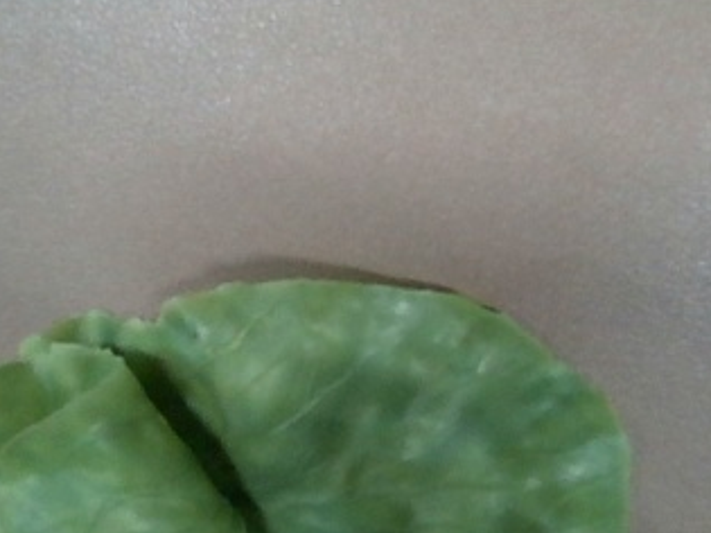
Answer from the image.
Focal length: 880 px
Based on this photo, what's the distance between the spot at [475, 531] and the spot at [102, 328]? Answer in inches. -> ~3.0 in
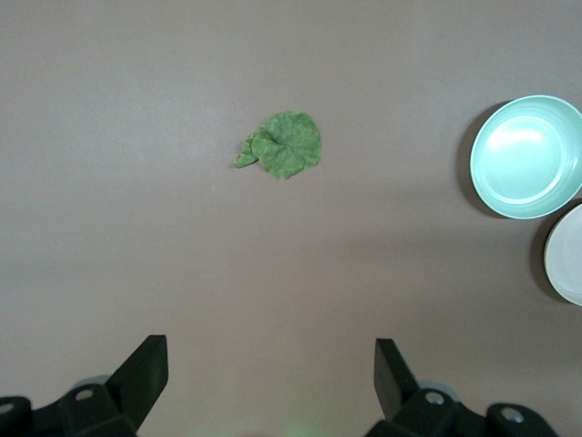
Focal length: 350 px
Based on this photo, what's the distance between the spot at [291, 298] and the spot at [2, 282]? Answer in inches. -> ~20.6 in
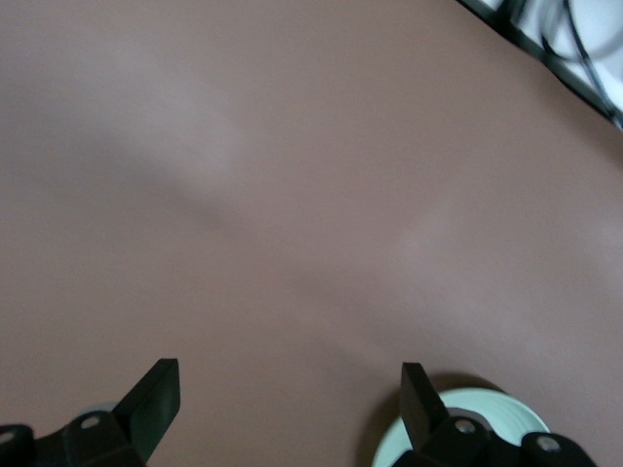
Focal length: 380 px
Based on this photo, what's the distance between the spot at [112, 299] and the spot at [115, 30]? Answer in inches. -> ~10.2 in
